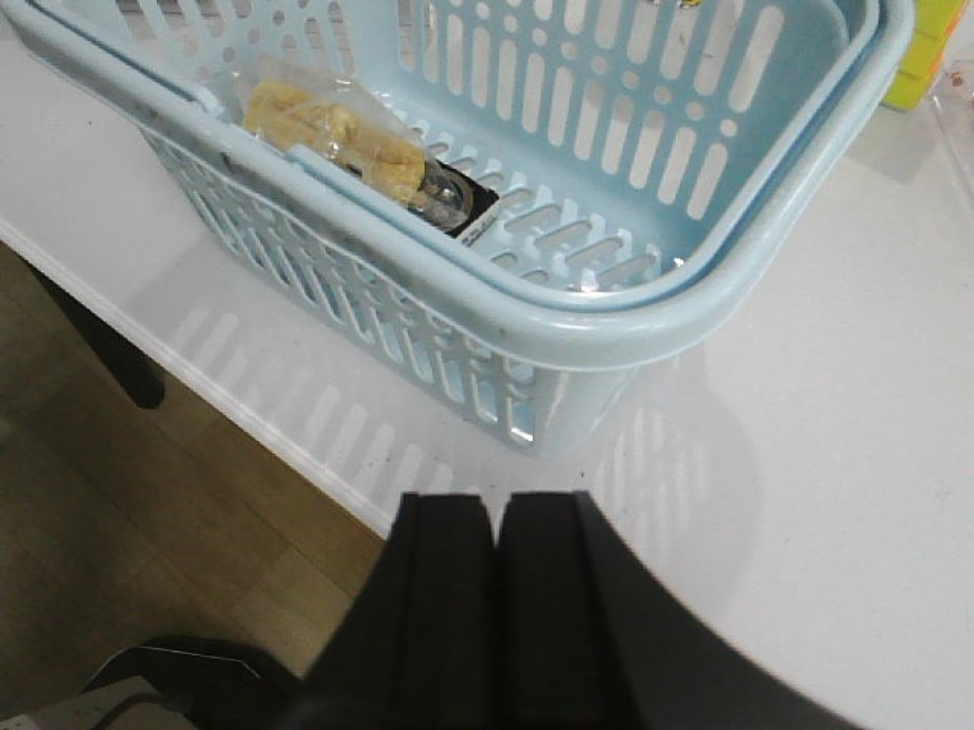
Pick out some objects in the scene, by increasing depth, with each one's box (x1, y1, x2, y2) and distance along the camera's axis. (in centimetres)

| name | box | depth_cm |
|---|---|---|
| clear plastic snack bag | [237, 58, 473, 233] | 39.3 |
| light blue plastic basket | [0, 0, 913, 455] | 41.8 |
| yellow green box | [884, 0, 968, 110] | 49.7 |
| clear plastic snack bag | [930, 46, 974, 204] | 50.7 |

